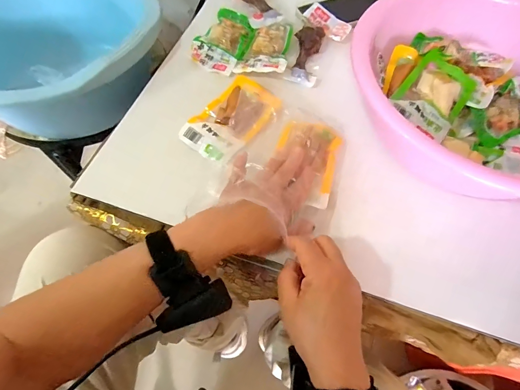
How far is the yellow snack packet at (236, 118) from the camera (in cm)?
42.7
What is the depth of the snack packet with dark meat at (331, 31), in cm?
51.1
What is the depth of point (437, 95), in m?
0.398
